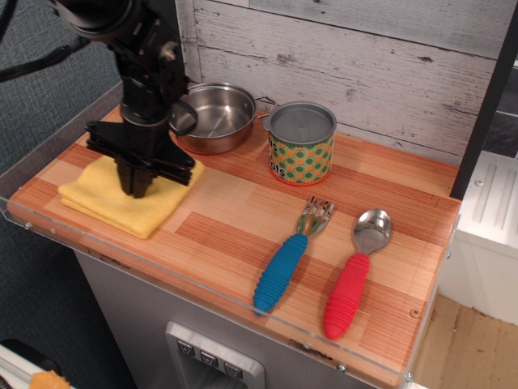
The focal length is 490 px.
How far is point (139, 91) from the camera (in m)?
0.386
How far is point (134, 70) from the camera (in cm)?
38.8
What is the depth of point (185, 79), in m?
0.404
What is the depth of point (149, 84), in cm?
38.0
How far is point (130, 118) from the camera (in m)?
0.401
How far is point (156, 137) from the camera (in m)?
0.427
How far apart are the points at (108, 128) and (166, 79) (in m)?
0.106
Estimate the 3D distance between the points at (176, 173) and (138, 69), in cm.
10.6
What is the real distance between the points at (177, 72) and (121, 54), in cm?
4.4
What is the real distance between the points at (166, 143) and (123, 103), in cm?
5.9
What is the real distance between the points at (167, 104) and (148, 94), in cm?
1.9
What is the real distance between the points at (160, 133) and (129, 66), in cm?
6.4
